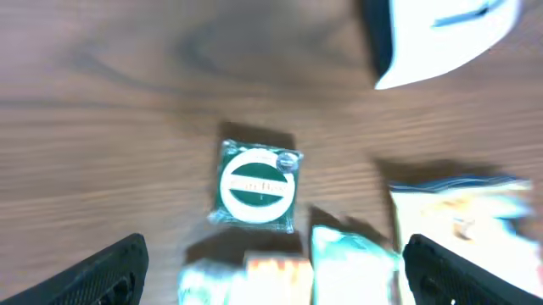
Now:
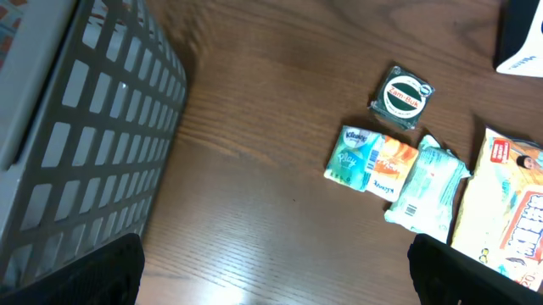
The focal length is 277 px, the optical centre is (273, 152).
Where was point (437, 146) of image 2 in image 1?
[338, 236]
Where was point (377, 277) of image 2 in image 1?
out of view
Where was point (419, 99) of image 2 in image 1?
[283, 179]
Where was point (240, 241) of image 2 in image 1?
out of view
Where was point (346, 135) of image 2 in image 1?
[185, 289]
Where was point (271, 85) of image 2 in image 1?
[37, 239]
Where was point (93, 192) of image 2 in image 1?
out of view
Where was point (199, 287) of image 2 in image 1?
out of view
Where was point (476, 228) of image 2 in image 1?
out of view
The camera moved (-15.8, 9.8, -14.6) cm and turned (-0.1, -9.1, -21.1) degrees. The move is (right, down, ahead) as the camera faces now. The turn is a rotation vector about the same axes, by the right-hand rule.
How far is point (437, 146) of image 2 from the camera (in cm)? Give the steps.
In image 1: (338, 236)
Lens distortion: small
Corrected for the turn = (338, 236) rotated by (0.1, 9.1, 21.1) degrees = (349, 266)
Disparity in y = 266 - 146 = 120 px
Pixels from centre = 266 - 152 = 114 px
Depth = (focal length * move down - pixels from centre * move ahead) / disparity = (277 * 9.8 - 114 * (-14.6)) / 120 = (2714.6 - (-1664.4)) / 120 = 4379 / 120 = 36.5 cm
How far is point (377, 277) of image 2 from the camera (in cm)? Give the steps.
In image 1: out of view, so can't triangulate
Depth ~ 37.5 cm
